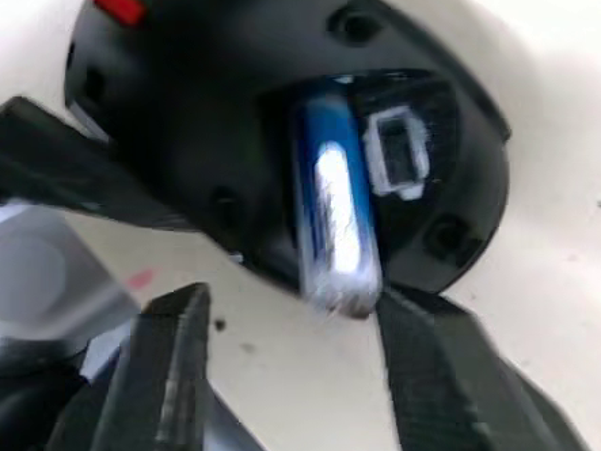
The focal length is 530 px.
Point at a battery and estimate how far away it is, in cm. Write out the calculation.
Position in the image: (330, 204)
Endpoints: (320, 91), (345, 313)
Size in the image = √((345 − 320)² + (313 − 91)²) = 223 px
Real size ≈ 4.3 cm
Distance = focal length × real size / size in the image = 530 × 4.3 / 223 = 10.2 cm
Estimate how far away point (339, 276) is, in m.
0.093
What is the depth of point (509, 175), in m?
0.105
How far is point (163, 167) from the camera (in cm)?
11.3
